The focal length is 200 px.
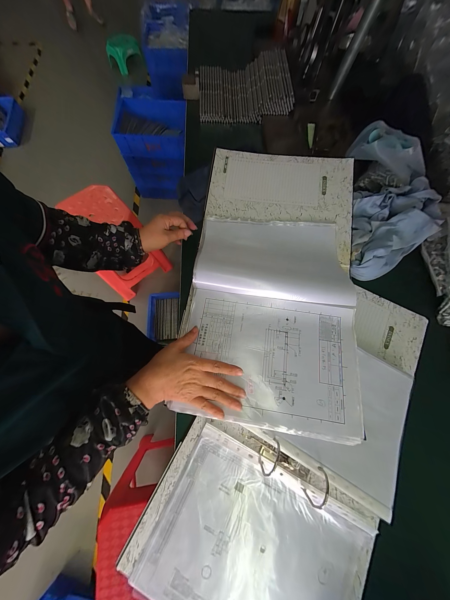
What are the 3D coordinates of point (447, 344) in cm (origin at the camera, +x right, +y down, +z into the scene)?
(48.2, 9.7, 42.3)

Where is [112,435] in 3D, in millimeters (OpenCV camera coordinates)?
(-141, 169, 243)

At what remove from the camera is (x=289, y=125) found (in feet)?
1.952

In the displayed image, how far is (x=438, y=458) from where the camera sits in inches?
15.21

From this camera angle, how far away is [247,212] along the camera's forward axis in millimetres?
478

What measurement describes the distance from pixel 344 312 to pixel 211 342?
0.826 ft

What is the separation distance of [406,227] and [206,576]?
0.734m

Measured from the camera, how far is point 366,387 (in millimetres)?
363

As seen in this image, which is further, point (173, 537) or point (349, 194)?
point (349, 194)

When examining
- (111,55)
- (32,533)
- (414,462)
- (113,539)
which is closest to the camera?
(32,533)

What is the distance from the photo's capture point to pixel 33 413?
0.184m

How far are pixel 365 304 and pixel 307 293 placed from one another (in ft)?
0.568

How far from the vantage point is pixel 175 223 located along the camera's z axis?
399 mm

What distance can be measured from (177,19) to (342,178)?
174.9cm

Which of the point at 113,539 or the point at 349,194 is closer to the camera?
the point at 349,194

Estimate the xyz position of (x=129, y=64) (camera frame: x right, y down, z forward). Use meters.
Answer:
(-0.875, -2.156, 1.791)

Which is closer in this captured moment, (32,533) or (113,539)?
(32,533)

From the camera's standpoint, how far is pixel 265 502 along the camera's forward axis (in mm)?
324

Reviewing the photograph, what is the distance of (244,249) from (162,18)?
6.591ft

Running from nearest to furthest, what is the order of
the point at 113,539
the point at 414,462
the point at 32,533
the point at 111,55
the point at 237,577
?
the point at 32,533 < the point at 237,577 < the point at 414,462 < the point at 113,539 < the point at 111,55

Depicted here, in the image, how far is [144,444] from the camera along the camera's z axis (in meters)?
0.874

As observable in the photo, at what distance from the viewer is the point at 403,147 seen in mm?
442

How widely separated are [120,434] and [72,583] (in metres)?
1.181
